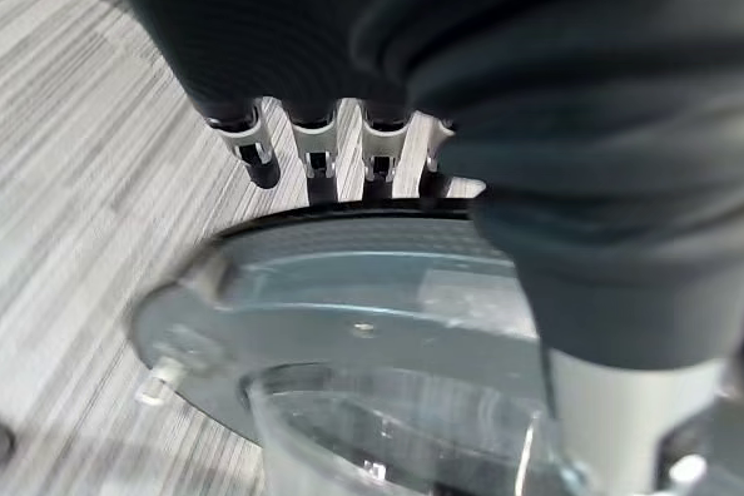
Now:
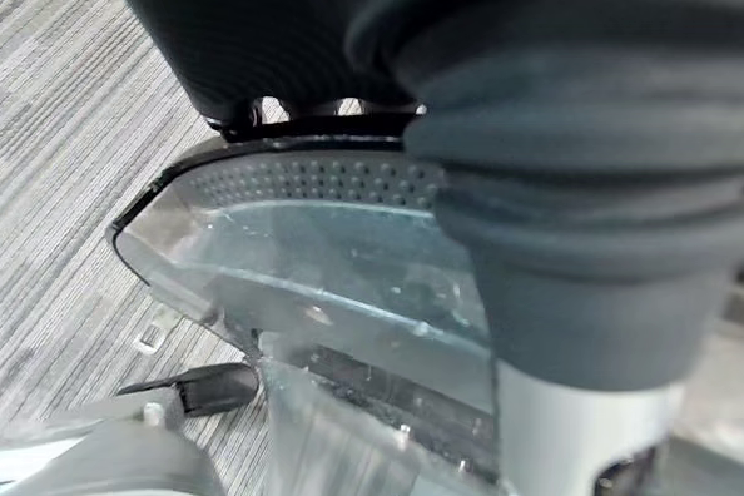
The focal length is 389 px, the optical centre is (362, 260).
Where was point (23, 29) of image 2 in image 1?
out of view
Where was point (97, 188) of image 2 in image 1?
out of view
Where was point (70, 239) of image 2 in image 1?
out of view
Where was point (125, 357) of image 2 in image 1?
[42, 465]
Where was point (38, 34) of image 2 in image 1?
out of view
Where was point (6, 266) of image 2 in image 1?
out of view
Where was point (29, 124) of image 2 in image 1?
out of view
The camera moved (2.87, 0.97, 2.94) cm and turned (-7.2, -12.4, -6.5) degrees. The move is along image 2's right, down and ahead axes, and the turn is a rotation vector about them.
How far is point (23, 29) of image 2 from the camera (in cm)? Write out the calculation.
Match in image 1: out of view, so can't triangulate
Depth by eye ≈ 53.4 cm
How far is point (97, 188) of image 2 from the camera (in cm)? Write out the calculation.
Match in image 1: out of view, so can't triangulate
Depth by eye ≈ 53.8 cm
